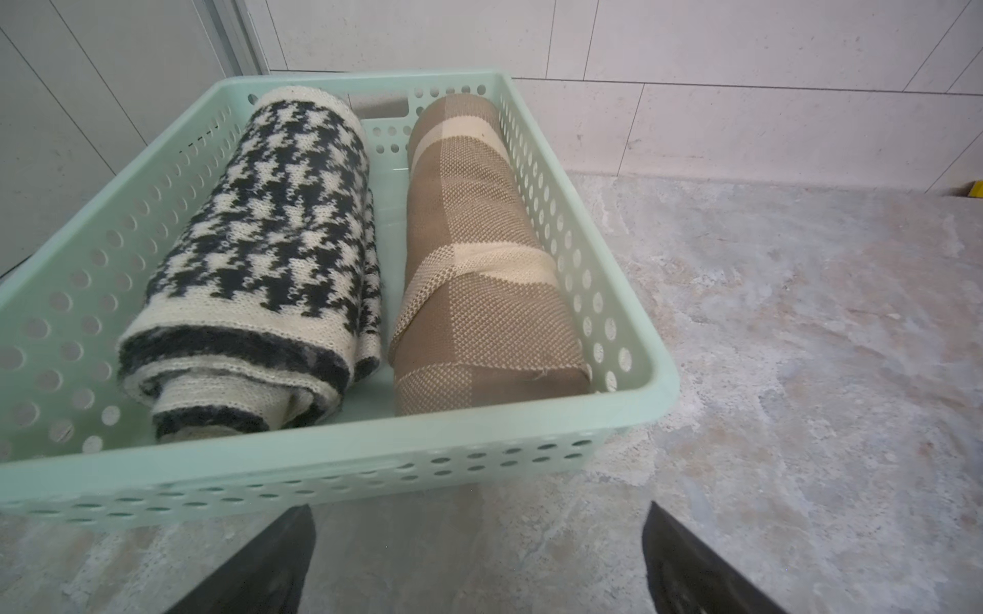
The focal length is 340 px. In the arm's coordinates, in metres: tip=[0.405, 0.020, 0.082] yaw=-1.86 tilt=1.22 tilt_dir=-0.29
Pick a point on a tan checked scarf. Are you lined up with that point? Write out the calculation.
Tan checked scarf: at (478, 239)
Going straight down, the gripper lands at: (481, 564)
Gap right in the image ≈ -0.001 m
Gap up in the image ≈ 0.122 m
Image right, in the arm's axes = (cos(yaw), sin(yaw)) = (cos(-1.86), sin(-1.86)) = (-0.285, -0.958)
Image up, in the arm's axes = (-sin(yaw), cos(yaw)) = (0.958, -0.285)
Move = gap right · image right + gap up · image up = -0.001 · (-0.285, -0.958) + 0.122 · (0.958, -0.285) = (0.117, -0.034) m
Target = tip + move = (0.405, 0.020) + (0.117, -0.034) = (0.522, -0.014) m
Distance to move = √(0.117² + (-0.034)²) = 0.122 m
Lined up (within 0.02 m)? 0.122 ≥ 0.02, so no
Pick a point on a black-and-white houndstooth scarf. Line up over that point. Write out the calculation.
Black-and-white houndstooth scarf: at (265, 234)
Going straight down, the gripper lands at: (481, 564)
Gap right in the image ≈ -0.110 m
Gap up in the image ≈ 0.123 m
Image right, in the arm's axes = (cos(yaw), sin(yaw)) = (cos(-1.86), sin(-1.86)) = (-0.285, -0.958)
Image up, in the arm's axes = (-sin(yaw), cos(yaw)) = (0.958, -0.285)
Move = gap right · image right + gap up · image up = -0.110 · (-0.285, -0.958) + 0.123 · (0.958, -0.285) = (0.149, 0.070) m
Target = tip + move = (0.405, 0.020) + (0.149, 0.070) = (0.554, 0.090) m
Distance to move = √(0.149² + 0.070²) = 0.165 m
Lined up already (within 0.02 m)? 0.165 ≥ 0.02, so no
